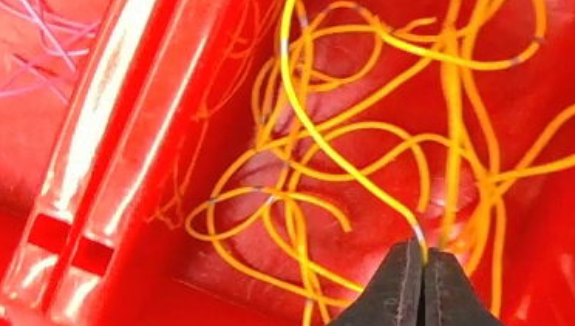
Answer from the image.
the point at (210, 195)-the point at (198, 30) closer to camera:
the point at (198, 30)
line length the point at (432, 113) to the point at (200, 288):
9.2 centimetres
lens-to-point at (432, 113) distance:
20.7 centimetres
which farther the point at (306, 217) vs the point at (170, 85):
the point at (306, 217)
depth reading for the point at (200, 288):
22.1 centimetres
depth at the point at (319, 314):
22.1 centimetres
